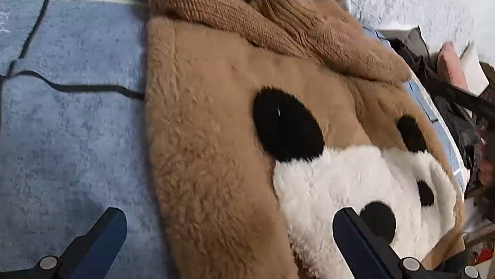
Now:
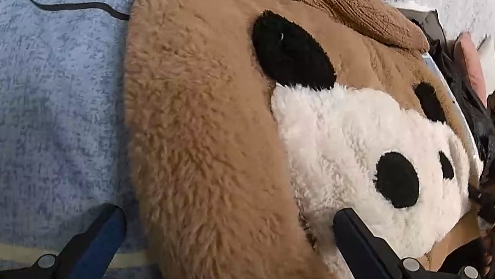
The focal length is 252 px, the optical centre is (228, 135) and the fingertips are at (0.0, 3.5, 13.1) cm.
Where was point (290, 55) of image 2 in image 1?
[286, 129]
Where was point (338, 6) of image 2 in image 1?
[325, 54]
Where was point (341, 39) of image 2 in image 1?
[328, 93]
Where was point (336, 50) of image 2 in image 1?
[324, 109]
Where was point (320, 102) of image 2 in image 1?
[311, 172]
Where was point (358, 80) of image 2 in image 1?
[344, 137]
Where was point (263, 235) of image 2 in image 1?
out of view
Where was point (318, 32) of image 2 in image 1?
[307, 91]
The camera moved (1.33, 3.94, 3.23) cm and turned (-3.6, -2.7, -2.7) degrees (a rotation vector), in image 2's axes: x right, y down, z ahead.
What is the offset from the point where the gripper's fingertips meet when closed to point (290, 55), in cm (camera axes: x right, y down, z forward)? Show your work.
Match in image 1: (286, 129)
Lens distortion: too large to triangulate
Estimated depth ≈ 15.4 cm
Right of the camera ≈ 4.0 cm
Down from the camera ≈ -5.2 cm
Offset = (right, down, depth) - fingertips = (4.0, -5.2, 15.4) - (0.0, 3.5, 13.1) = (4.0, -8.7, 2.3) cm
If I closed now, would that point be between the fingertips? no
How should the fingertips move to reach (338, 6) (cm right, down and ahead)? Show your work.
Match in image 1: (325, 54)
Lens distortion: too large to triangulate
Estimated depth ≈ 25.8 cm
Right of the camera ≈ 13.5 cm
Down from the camera ≈ -15.9 cm
Offset = (right, down, depth) - fingertips = (13.5, -15.9, 25.8) - (0.0, 3.5, 13.1) = (13.5, -19.4, 12.7) cm
If I closed now, would that point be between the fingertips? no
